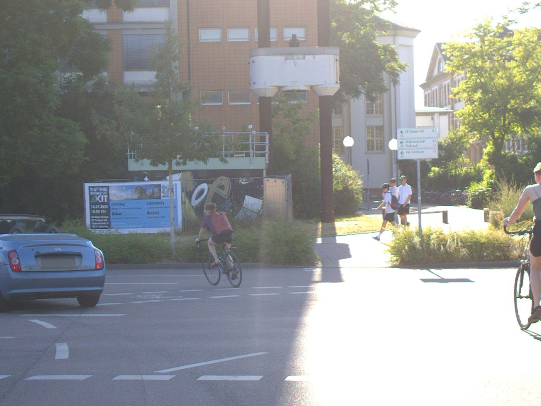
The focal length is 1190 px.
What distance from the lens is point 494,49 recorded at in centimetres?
6737

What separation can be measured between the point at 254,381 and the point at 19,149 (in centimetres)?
3380

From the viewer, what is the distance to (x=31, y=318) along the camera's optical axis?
15857mm

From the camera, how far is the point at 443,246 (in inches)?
1137

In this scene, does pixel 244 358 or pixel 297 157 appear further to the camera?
pixel 297 157

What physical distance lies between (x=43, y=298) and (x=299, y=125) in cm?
3977

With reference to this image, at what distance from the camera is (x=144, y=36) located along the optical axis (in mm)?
68468

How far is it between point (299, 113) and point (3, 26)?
46.7ft

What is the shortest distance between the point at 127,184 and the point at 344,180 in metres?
13.5

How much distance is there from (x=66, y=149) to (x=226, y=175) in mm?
6022

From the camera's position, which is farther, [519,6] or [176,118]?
[519,6]

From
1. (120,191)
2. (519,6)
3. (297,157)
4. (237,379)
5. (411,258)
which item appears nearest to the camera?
(237,379)

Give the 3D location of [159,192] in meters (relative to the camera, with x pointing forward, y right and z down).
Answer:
(40.25, -3.77, -0.37)

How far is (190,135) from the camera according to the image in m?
30.2

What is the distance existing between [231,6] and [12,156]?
2925 cm

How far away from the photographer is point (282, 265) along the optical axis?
1159 inches

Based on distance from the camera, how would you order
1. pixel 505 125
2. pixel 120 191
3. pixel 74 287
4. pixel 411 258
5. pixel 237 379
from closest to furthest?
pixel 237 379
pixel 74 287
pixel 411 258
pixel 120 191
pixel 505 125

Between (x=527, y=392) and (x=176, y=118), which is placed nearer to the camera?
(x=527, y=392)

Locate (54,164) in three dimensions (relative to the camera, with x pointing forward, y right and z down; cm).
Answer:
(4244, -773, -135)

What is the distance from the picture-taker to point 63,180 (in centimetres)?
4803

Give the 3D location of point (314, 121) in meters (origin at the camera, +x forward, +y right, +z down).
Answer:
(57.23, 2.11, -3.91)

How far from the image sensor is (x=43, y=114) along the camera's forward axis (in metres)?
41.7

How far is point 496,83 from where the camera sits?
215 feet
